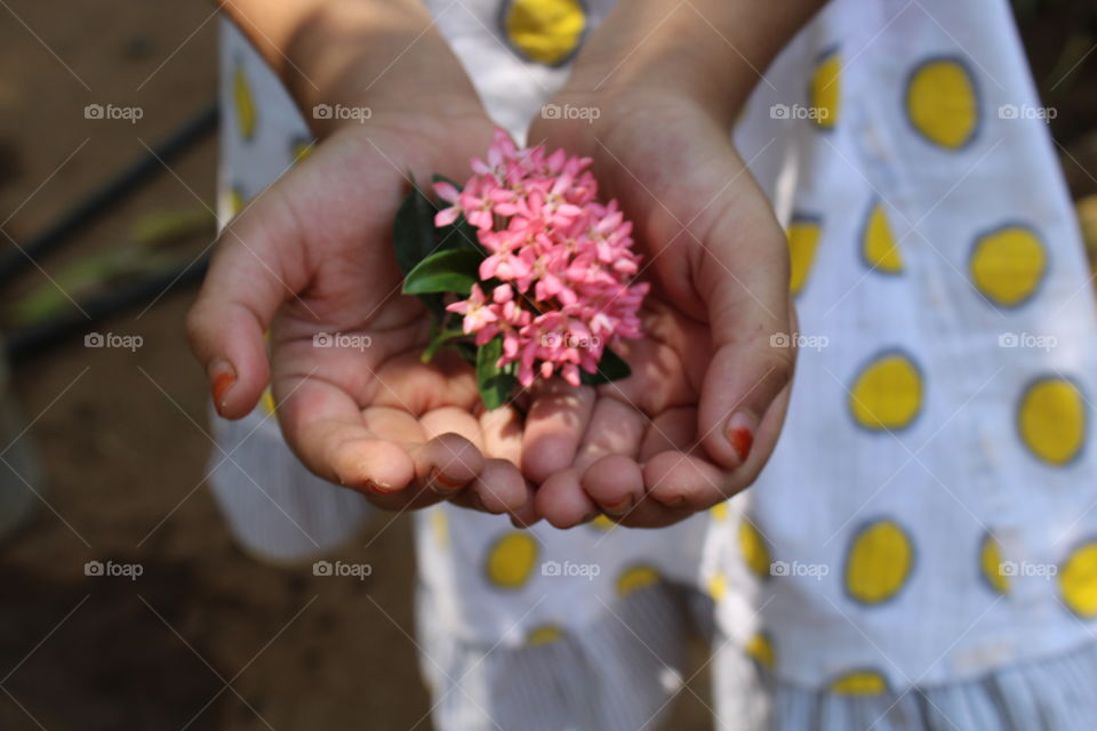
[request] Camera-to-pink flower cluster at (546,260) range (mm)? Format: JSON
[reply] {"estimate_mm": 382}
[request] The point at (1006,119) — depth (mm)? Format: JSON
[reply] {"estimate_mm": 414}
[request] What's the depth of the point at (592,500) in this frame (mm)? Format: JSON
[reply] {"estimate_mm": 364}
[request] Along the viewing direction, how far away is the point at (1058,370) (mm)? Format: JSON
[reply] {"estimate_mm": 416}
[request] Depth of the point at (943,138) from the viewer (mm)? Format: JSON
[reply] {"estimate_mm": 423}
[request] Not the pixel distance, the real one: how far is the pink flower cluster at (546,260) from the point at (1058,370) (mm)? Format: JSON
[reply] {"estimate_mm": 141}
